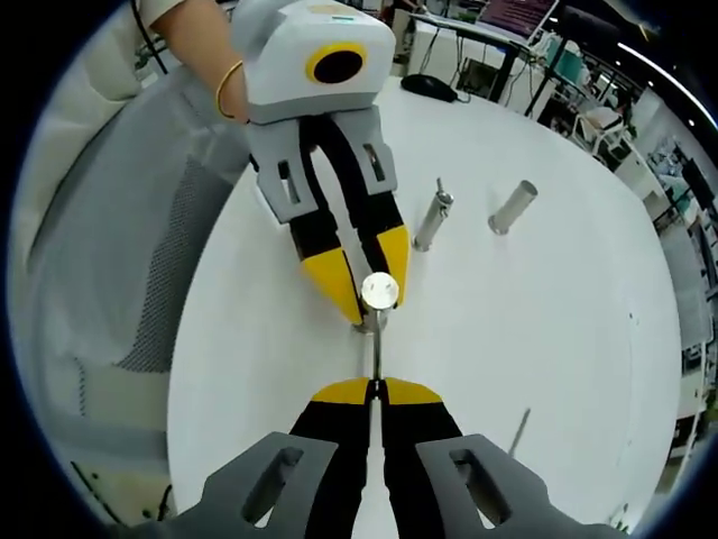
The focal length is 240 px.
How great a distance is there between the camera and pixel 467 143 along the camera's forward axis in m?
0.285

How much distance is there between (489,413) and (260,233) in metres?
0.250

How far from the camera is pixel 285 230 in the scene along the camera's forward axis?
20.0 centimetres

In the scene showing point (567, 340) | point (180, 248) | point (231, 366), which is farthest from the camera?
point (180, 248)

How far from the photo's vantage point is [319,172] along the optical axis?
0.232m

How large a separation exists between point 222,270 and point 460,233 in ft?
0.726

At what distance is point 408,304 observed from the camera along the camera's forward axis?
0.182 meters

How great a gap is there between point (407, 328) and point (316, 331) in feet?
0.222

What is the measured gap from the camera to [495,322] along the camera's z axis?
18.1cm

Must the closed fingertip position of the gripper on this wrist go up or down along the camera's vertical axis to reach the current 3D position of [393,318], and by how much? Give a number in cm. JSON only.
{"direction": "up", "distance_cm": 2.8}

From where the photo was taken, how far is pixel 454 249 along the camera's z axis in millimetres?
206

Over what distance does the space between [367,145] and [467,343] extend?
0.160 meters

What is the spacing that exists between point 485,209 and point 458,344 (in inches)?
5.91

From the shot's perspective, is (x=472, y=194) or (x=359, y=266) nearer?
(x=359, y=266)

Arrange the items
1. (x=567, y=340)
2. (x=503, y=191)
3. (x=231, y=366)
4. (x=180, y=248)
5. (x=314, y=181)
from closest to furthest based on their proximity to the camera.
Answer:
1. (x=314, y=181)
2. (x=231, y=366)
3. (x=567, y=340)
4. (x=180, y=248)
5. (x=503, y=191)

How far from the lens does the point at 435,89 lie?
0.328m

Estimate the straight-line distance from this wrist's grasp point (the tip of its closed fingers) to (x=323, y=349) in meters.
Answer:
0.054

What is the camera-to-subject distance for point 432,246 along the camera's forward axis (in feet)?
0.674

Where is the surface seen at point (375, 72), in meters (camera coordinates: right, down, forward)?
(0.002, -0.100, 0.087)

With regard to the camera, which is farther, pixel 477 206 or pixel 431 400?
pixel 477 206

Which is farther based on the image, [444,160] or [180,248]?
[444,160]

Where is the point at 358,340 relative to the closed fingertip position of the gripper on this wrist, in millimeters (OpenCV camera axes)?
(-13, -13, 43)

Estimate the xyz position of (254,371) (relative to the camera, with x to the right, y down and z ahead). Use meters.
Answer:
(-0.086, 0.072, 0.151)

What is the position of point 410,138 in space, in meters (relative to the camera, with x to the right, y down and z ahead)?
(0.052, -0.176, 0.272)

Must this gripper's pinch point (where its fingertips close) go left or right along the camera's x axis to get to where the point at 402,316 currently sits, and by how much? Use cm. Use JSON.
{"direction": "right", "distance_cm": 2.0}

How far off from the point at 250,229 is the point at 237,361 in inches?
4.60

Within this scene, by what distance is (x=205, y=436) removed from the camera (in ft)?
0.399
